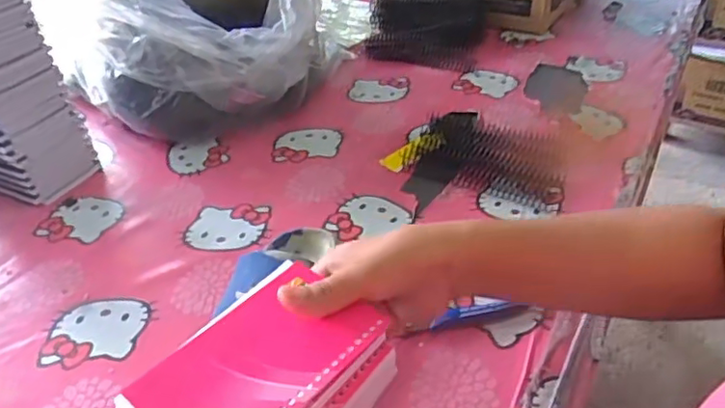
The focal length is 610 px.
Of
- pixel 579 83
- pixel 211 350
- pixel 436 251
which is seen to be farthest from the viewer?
pixel 579 83

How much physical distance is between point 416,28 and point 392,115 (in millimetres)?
202

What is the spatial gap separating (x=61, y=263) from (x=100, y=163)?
0.174 metres

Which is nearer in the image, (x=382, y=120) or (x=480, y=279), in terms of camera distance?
(x=480, y=279)

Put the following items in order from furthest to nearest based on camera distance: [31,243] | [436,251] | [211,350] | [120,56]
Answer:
[120,56] > [31,243] > [436,251] > [211,350]

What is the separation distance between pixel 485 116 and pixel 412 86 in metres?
0.121

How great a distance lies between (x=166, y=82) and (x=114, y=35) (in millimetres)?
83

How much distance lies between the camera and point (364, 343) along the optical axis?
0.343 meters

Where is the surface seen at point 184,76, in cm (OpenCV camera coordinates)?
(-20.4, -14.6, 69.4)

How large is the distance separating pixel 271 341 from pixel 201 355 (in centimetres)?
3.9

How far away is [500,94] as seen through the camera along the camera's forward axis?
792mm

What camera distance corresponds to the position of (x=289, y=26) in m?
0.674

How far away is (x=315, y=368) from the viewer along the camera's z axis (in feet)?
1.084

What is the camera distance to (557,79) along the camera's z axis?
0.809 meters

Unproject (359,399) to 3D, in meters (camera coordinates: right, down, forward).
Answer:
(-0.002, 0.107, 0.339)

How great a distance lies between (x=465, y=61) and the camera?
2.836ft

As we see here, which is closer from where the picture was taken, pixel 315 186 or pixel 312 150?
pixel 315 186

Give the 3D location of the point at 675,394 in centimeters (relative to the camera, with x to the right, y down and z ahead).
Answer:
(67.8, 41.1, 135.1)

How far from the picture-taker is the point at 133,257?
1.923 feet

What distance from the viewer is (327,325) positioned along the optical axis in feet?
1.160

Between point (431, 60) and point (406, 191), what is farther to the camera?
point (431, 60)

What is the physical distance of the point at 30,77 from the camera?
60.8cm

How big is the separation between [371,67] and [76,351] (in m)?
0.544
